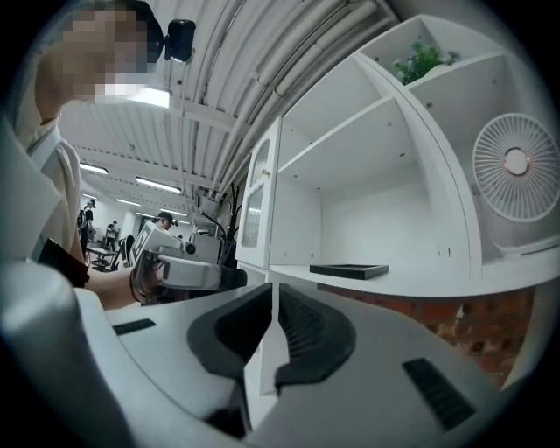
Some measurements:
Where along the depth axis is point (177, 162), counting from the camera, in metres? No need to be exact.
2.23 m
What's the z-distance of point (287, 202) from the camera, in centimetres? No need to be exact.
46 cm
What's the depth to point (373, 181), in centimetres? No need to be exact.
38 cm
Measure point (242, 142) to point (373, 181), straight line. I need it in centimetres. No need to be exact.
152 cm
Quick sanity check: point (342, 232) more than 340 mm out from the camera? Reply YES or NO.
YES
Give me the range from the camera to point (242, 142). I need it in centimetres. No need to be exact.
142 cm
